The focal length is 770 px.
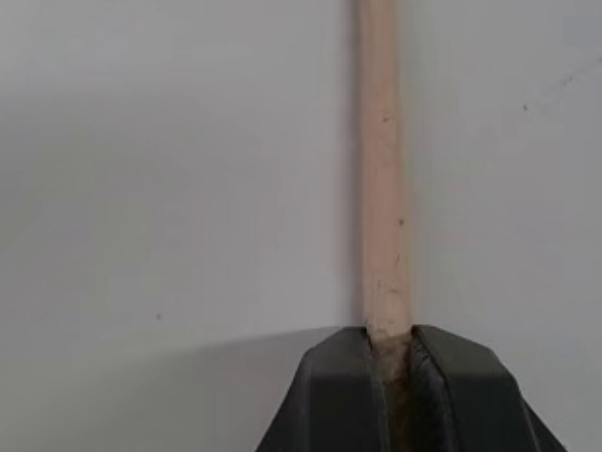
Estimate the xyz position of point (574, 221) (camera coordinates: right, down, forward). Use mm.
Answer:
(36, -1, 102)

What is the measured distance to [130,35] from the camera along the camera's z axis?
11.2 centimetres

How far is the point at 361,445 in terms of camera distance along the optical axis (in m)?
0.068

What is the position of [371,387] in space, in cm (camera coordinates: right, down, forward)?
(0.7, 1.6, 7.6)

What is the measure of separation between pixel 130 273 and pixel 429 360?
0.041 m

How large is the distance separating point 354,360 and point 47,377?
4.1cm

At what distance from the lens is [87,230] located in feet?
0.340

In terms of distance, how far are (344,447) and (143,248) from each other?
4.6cm

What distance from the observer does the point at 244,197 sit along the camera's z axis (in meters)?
0.104

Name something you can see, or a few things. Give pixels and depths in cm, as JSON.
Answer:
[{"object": "thin pale wooden chopstick", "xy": [375, 99], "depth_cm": 10.8}]

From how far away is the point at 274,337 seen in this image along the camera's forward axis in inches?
3.86

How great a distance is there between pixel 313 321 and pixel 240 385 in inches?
0.49

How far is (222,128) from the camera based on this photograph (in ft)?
0.350

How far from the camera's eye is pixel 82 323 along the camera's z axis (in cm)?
10.0

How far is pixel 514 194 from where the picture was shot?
103 mm
